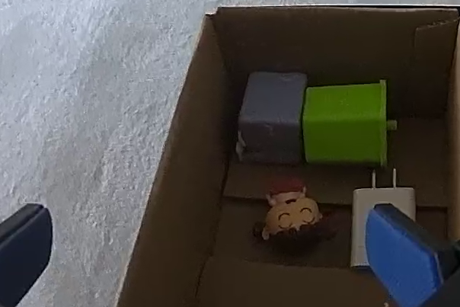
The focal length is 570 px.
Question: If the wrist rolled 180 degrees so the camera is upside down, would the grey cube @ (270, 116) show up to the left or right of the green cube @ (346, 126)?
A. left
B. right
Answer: B.

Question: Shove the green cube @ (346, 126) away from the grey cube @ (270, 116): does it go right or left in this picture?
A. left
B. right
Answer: B.

